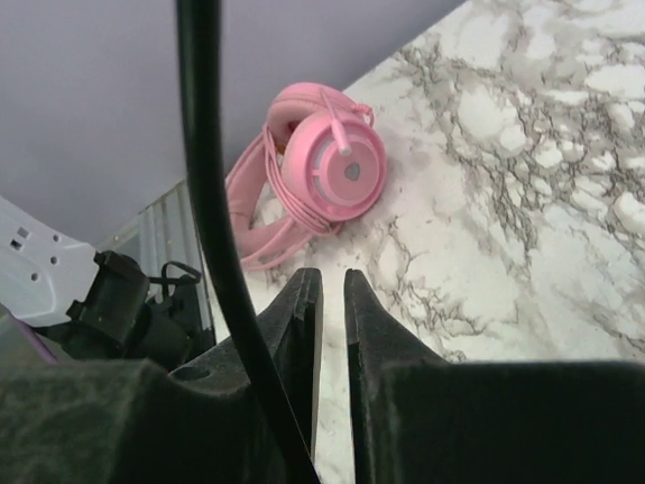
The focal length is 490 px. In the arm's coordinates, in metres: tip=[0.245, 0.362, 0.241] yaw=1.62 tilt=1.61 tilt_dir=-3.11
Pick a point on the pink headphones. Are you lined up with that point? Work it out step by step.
Pink headphones: at (328, 180)
Where the gripper would land if lowered vertically: (509, 468)
Offset right in the image ≈ -0.094 m
Offset up in the image ≈ 0.232 m
Image right, in the arm's axes = (cos(yaw), sin(yaw)) = (cos(1.62), sin(1.62)) = (-0.049, 0.999)
Image up, in the arm's axes = (-sin(yaw), cos(yaw)) = (-0.999, -0.049)
Move = offset right × image right + offset up × image up = -0.094 × (-0.049, 0.999) + 0.232 × (-0.999, -0.049) = (-0.227, -0.105) m
Goal = tip + move = (0.245, 0.362) + (-0.227, -0.105) = (0.018, 0.257) m
Length of the move = √((-0.227)² + (-0.105)²) = 0.250 m
Lined up (within 0.02 m)? 0.250 ≥ 0.02, so no
